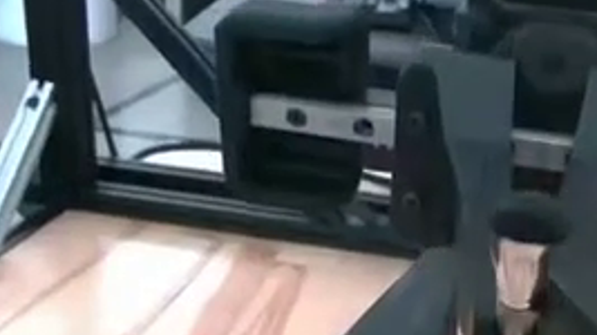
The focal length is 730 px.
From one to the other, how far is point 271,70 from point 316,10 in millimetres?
22

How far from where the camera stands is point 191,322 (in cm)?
48.0

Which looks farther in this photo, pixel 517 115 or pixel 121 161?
pixel 121 161

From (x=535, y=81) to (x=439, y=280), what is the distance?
0.110 m

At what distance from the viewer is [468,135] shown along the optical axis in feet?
0.546

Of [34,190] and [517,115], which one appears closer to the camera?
[517,115]

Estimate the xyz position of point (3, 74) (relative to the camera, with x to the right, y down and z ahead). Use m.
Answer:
(-1.387, -0.450, 3.756)

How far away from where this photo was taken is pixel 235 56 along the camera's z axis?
8.26 inches

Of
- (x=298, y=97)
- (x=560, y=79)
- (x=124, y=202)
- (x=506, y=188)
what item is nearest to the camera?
(x=506, y=188)

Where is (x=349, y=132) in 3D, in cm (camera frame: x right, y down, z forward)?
(1.5, -1.0, 19.9)

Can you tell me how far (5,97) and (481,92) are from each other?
351.9 cm

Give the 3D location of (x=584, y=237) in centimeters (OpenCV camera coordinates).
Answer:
(6.5, 1.6, 15.6)

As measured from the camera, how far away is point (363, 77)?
19.8 cm

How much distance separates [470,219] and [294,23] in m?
0.078

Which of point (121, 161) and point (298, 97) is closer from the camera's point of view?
point (298, 97)

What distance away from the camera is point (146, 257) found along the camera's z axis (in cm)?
55.6

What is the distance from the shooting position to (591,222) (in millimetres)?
157

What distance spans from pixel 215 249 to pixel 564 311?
0.496 meters

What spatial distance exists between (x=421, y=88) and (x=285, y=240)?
416 millimetres

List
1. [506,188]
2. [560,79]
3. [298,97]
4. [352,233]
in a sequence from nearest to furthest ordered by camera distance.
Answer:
1. [506,188]
2. [560,79]
3. [298,97]
4. [352,233]

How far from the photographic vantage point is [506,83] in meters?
0.176

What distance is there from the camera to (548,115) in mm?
183

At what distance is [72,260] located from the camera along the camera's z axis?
55.3 cm
